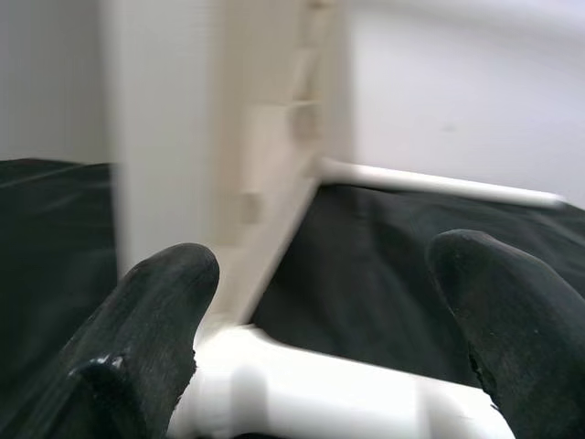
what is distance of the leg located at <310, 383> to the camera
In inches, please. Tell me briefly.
That's 6.6 inches.
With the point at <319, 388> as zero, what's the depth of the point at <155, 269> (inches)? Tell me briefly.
Depth difference is -3.5 inches.
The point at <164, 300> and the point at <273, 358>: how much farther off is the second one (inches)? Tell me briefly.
3.9 inches more distance.
